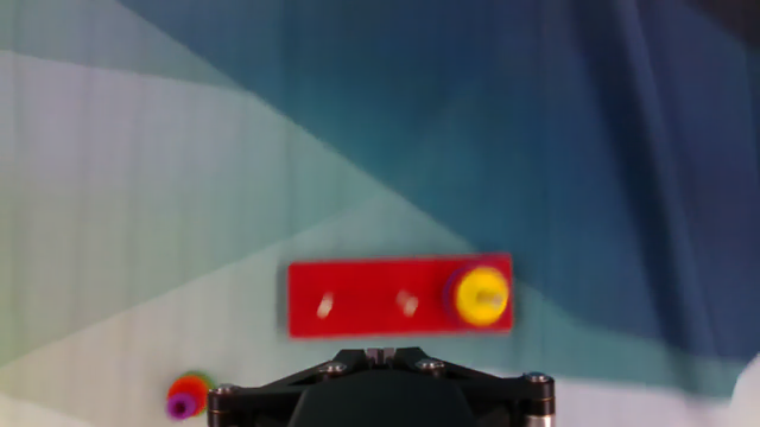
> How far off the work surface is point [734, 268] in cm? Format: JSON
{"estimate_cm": 0.0}
